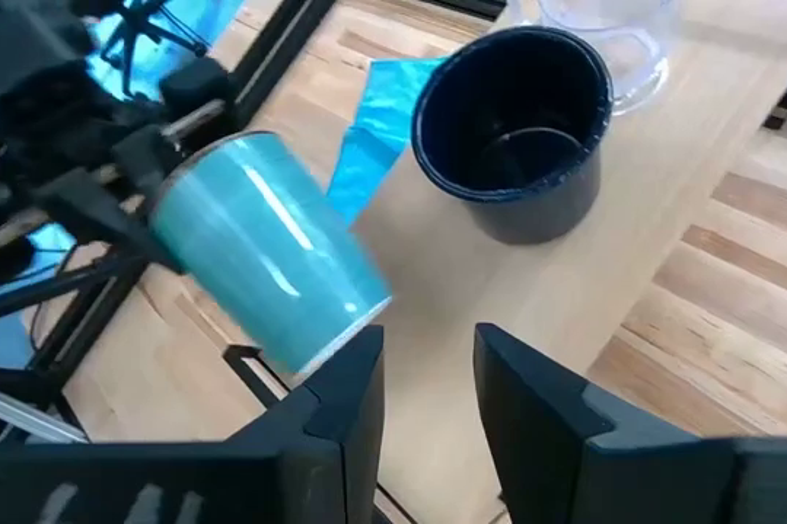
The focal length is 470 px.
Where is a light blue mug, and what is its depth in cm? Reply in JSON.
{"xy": [245, 220], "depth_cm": 23.1}
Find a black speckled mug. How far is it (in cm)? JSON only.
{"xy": [512, 117], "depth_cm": 29.9}
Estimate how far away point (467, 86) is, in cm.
27.5
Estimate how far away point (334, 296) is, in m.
0.233
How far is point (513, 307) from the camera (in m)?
0.300
